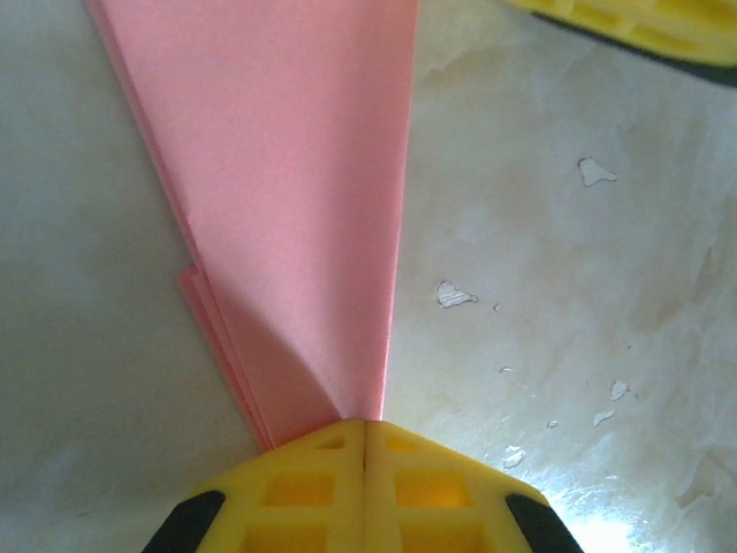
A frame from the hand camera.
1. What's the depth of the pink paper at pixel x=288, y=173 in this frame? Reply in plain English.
Looks like 7.3 cm.
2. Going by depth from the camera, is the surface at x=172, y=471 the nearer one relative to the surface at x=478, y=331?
Yep.
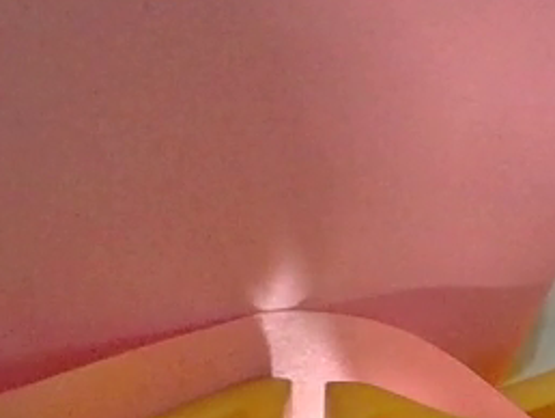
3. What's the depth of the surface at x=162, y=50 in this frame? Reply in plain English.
Looks like 6.5 cm.
